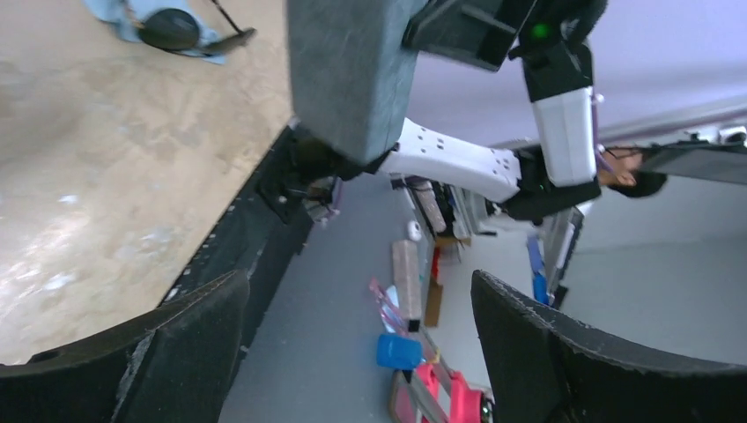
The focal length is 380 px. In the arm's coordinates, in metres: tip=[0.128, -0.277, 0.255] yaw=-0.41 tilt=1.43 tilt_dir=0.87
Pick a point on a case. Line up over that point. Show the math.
Case: at (348, 70)
Going straight down, the gripper lands at: (31, 315)
Offset right in the picture ≈ -0.005 m, after correcting for the viewing angle (in raw pixels, the point is right of the landing spot)
Offset up in the picture ≈ 0.102 m
Picture right, in the arm's axes = (cos(yaw), sin(yaw)) = (cos(-0.41), sin(-0.41)) = (0.917, -0.399)
Picture up, in the arm's axes = (-sin(yaw), cos(yaw)) = (0.399, 0.917)
Move = offset right × picture right + offset up × picture up = -0.005 × (0.917, -0.399) + 0.102 × (0.399, 0.917) = (0.036, 0.096) m
Goal = tip + move = (0.128, -0.277) + (0.036, 0.096) = (0.164, -0.181) m
Length of the move = √(0.036² + 0.096²) = 0.103 m
Lined up already (within 0.02 m)? 0.103 ≥ 0.02, so no
